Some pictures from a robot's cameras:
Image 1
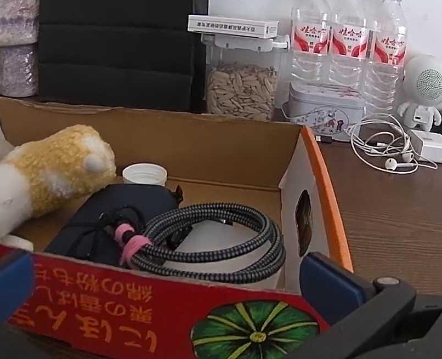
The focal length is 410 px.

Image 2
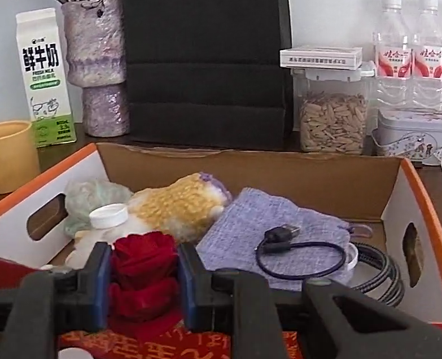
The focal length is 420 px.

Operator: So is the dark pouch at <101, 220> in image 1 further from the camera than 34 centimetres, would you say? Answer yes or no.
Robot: No
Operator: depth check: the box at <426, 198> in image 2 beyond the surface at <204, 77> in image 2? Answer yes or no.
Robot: No
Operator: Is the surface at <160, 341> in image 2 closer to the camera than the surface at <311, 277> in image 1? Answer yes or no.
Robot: No
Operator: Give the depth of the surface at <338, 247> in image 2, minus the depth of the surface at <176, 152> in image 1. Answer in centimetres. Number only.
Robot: -13.2
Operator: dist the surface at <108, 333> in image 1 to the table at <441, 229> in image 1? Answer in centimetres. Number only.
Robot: 32.3
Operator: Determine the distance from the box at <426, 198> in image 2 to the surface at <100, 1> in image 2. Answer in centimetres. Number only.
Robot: 54.8
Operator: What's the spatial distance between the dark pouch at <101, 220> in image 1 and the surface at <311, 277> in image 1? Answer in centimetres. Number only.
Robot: 14.8
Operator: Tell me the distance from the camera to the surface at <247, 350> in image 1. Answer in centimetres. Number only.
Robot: 18.3
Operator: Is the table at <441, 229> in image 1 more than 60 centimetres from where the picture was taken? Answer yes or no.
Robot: No
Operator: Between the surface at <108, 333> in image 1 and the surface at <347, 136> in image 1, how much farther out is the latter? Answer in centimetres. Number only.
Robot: 35.5
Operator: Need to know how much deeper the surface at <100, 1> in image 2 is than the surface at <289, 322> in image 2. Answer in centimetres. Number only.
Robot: 51.2
